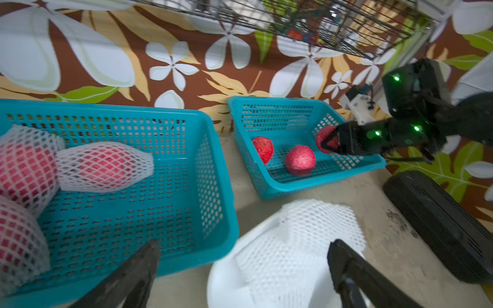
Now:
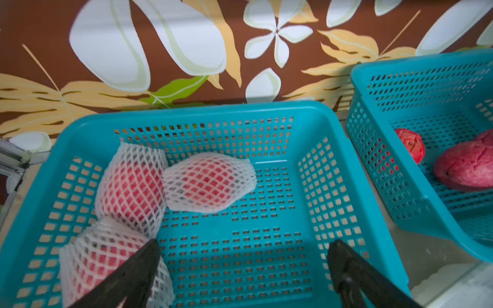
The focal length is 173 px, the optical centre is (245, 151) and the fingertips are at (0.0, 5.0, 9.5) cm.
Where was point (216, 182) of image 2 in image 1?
[112, 166]
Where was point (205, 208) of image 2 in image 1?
[99, 187]
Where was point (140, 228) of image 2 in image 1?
[20, 203]
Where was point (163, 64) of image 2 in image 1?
[75, 71]
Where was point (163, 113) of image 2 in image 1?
[67, 104]
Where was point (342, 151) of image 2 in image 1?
[212, 143]
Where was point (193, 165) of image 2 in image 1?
[90, 150]
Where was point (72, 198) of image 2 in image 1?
out of view
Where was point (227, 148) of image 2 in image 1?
[131, 143]
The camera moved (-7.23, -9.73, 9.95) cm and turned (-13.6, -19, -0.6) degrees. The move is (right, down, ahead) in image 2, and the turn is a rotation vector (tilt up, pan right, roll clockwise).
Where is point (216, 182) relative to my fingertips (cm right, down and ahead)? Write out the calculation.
Same point in image 1: (112, 166)
Lens distortion: small
With the camera's turn undone = (112, 166) rotated by (13.6, 19, 0.6) degrees = (186, 124)
Parallax in y = 124 − 182 = -58 px
Pixels from centre = 124 − 151 = -27 px
Depth = (focal length × move down − pixels from centre × move ahead) ÷ parallax = (173 × (-9.73) − (-27) × 9.95) ÷ (-58) = (-1683.29 − (-268.65)) ÷ (-58) = -1414.64 ÷ (-58) = 24.4 cm
Right of the camera ≈ -4.0 cm
Down from the camera ≈ 4.0 cm
From the fingertips = (right, down, depth) − fingertips = (-4.0, 4.0, 24.4) − (0.0, 5.0, 9.5) = (-4.0, -1.0, 14.9) cm
Between the fingers? no
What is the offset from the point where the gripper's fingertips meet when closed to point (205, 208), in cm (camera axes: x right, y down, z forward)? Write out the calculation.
Same point in image 1: (99, 187)
Lens distortion: small
With the camera's turn undone = (99, 187) rotated by (13.6, 19, 0.6) degrees = (180, 141)
Parallax in y = 141 − 208 = -67 px
Pixels from centre = 141 − 151 = -10 px
Depth = (focal length × move down − pixels from centre × move ahead) ÷ parallax = (173 × (-9.73) − (-10) × 9.95) ÷ (-67) = (-1683.29 − (-99.5)) ÷ (-67) = -1583.79 ÷ (-67) = 23.6 cm
Right of the camera ≈ -5.5 cm
Down from the camera ≈ 7.3 cm
From the fingertips = (right, down, depth) − fingertips = (-5.5, 7.3, 23.6) − (0.0, 5.0, 9.5) = (-5.5, 2.3, 14.1) cm
Between the fingers? no
